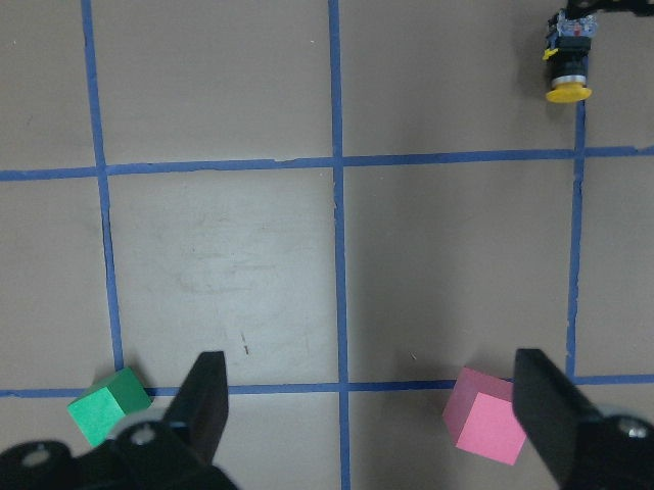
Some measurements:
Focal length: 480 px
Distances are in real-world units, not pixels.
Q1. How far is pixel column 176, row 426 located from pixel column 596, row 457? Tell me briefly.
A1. About 3 inches.

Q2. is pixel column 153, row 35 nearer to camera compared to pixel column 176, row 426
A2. nope

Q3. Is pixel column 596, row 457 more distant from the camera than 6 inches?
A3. nope

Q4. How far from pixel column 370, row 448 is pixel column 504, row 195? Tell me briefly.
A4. Straight line: 12 inches.

